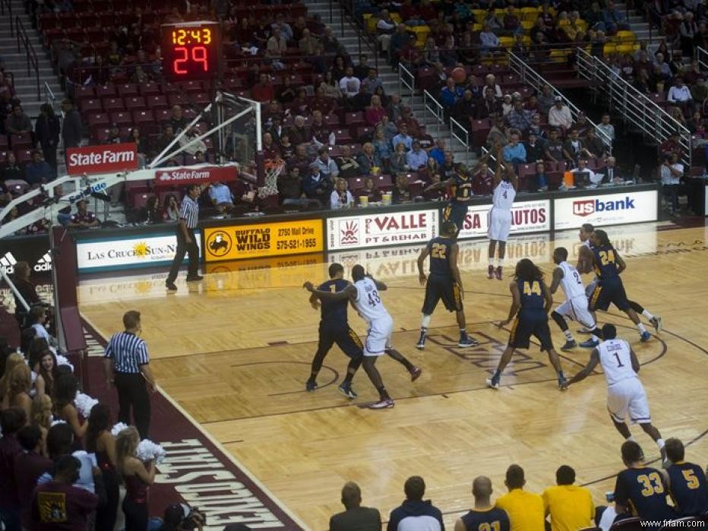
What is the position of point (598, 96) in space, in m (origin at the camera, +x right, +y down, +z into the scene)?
(5.97, -4.12, 32.87)

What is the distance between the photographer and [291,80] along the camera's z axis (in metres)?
29.8

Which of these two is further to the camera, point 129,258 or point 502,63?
point 502,63

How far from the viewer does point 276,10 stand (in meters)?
32.0

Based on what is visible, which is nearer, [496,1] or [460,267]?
[460,267]

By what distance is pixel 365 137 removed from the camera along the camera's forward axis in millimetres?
28736

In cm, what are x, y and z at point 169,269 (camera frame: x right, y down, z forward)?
(-333, 7, 2417)

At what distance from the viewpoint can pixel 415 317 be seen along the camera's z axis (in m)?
20.3

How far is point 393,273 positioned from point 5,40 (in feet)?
39.1

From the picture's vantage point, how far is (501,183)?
22965 millimetres

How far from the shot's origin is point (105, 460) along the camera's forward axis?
11046 mm

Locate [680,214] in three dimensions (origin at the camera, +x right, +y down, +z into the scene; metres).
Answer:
(6.96, -1.09, 28.70)

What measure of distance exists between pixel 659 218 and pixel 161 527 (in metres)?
19.6

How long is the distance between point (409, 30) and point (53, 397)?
2167cm

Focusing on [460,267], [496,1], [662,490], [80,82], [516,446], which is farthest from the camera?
[496,1]

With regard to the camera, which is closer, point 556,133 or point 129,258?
point 129,258

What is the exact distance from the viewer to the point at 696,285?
22.0 meters

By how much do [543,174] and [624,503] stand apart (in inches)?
688

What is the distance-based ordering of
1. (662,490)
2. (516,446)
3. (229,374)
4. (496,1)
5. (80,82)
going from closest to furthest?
(662,490) → (516,446) → (229,374) → (80,82) → (496,1)

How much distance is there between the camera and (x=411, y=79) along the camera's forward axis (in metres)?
31.8

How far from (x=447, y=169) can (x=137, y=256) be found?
690cm

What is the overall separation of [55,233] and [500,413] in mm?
5571

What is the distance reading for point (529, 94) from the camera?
3152 centimetres
